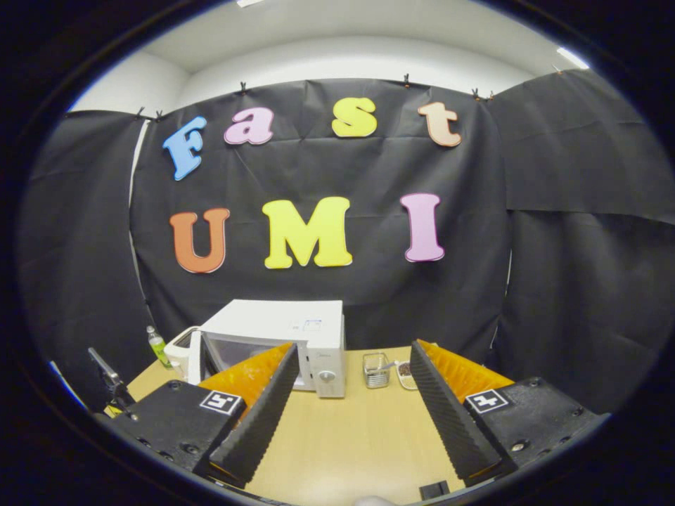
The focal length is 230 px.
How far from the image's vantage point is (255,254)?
0.864 m

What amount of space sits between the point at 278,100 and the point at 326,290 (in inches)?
38.39

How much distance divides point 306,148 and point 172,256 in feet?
2.661

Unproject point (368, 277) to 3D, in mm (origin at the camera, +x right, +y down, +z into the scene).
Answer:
(120, 111, 870)

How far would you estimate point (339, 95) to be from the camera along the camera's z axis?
0.752 metres

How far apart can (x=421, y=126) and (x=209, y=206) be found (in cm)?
97.4

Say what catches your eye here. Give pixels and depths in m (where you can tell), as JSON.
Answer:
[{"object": "microwave", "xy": [287, 330], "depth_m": 0.554}, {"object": "wire basket", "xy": [376, 369]}]

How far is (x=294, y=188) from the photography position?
846 mm

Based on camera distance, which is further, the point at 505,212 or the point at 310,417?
the point at 505,212

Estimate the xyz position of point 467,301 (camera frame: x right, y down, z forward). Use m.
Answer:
(0.577, 0.244, 0.858)

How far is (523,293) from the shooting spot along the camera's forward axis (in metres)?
0.723

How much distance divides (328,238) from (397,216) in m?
0.287

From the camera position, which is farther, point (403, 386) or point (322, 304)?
point (322, 304)

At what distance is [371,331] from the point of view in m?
0.901

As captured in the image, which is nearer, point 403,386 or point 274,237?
point 403,386

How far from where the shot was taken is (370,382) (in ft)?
1.877

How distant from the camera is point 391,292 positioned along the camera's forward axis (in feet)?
2.865

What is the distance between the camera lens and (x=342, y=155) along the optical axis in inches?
32.09
